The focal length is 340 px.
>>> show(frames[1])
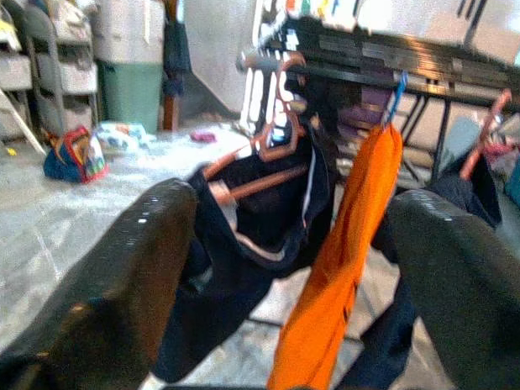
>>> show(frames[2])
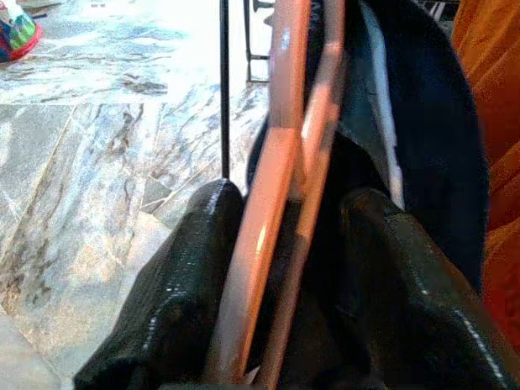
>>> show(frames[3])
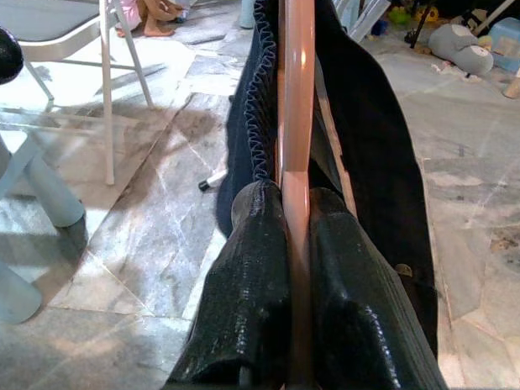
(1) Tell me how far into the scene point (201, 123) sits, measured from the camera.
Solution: ~50.8 inches
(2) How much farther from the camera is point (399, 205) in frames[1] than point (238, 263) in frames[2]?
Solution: 1.3 inches
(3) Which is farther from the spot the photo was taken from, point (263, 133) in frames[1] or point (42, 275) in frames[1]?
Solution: point (42, 275) in frames[1]
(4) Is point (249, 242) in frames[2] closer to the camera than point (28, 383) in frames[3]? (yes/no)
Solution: yes
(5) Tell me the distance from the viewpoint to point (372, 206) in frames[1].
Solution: ~17.2 inches
